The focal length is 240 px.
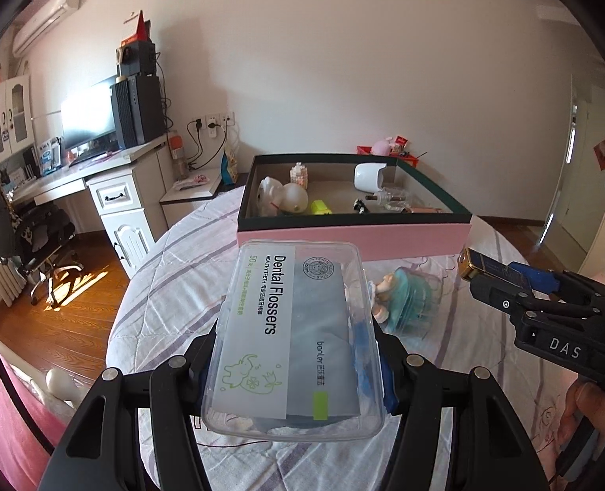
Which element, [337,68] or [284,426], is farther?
[337,68]

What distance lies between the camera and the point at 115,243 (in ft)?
3.29

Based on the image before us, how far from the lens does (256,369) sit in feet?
0.24

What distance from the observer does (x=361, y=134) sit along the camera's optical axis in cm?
137.0

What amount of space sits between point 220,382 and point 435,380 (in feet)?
0.24

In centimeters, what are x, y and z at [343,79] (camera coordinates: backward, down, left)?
(-116.3, -97.2, -25.0)

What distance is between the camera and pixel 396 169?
449 millimetres

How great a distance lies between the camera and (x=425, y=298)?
0.555ft

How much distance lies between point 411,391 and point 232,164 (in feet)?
4.45

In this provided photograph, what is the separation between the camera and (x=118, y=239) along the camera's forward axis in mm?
993

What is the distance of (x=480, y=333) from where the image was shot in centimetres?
17.7

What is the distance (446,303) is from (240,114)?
139.7 cm

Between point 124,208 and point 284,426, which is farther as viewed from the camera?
point 124,208

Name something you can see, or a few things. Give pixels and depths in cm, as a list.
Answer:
- desk (102, 177): 78.7 cm

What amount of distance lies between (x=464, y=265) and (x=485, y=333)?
0.10m

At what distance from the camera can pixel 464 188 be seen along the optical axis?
1646mm

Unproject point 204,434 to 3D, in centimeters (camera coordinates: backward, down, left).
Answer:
(-11.4, 12.5, 6.3)

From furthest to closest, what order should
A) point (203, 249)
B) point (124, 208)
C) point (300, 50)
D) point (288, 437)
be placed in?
point (300, 50)
point (124, 208)
point (203, 249)
point (288, 437)
